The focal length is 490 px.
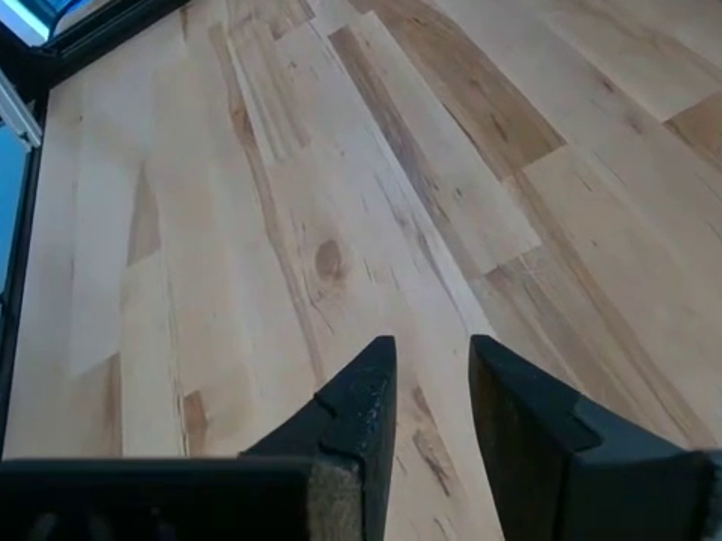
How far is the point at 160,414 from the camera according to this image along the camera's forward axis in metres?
0.29

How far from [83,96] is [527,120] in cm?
49.3

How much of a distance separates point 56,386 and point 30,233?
0.18 metres

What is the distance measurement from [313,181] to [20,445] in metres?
0.26

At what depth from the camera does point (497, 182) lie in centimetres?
27.6

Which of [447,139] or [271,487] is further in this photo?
[447,139]

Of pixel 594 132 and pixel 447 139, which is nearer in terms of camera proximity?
pixel 594 132

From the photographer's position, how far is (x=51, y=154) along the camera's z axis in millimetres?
514

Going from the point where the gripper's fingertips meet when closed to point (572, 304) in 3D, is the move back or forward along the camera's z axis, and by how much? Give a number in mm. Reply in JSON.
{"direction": "forward", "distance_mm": 116}

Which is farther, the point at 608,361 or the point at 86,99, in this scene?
the point at 86,99

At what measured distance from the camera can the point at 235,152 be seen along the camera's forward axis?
1.277 feet

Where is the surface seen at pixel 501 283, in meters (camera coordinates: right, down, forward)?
(0.072, 0.006, 0.244)

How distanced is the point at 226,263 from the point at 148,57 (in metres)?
0.34

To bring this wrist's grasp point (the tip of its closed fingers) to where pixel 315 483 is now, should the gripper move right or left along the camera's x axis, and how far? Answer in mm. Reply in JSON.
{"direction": "left", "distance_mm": 20}

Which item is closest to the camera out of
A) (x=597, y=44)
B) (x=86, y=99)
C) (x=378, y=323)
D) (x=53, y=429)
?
(x=378, y=323)

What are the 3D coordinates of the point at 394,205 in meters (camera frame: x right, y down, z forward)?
(0.021, -0.040, 0.298)

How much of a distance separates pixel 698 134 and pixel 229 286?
0.925 ft

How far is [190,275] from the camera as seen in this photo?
340mm

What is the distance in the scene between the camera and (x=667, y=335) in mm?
201

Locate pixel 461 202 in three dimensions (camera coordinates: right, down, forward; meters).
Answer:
(0.058, -0.039, 0.279)

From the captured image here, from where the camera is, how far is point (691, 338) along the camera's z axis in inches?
7.73

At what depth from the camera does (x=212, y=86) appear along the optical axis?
0.45 m

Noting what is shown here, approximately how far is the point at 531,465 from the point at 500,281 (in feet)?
0.60

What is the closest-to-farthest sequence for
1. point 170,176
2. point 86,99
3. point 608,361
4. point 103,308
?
point 608,361
point 103,308
point 170,176
point 86,99

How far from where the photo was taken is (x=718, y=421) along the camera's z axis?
0.18m

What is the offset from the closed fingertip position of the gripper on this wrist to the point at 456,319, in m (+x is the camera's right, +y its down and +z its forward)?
(0.032, 0.006, 0.137)

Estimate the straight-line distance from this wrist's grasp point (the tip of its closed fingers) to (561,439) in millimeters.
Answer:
48
